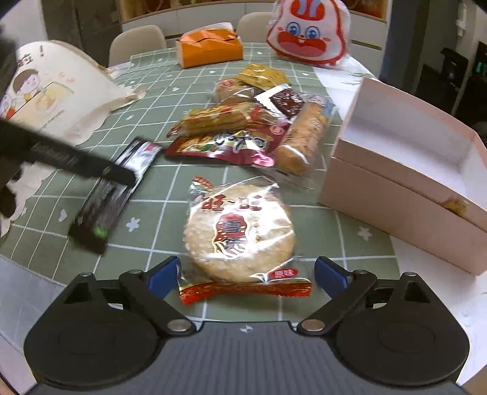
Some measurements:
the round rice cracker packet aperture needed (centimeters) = 7
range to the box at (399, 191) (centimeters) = 14
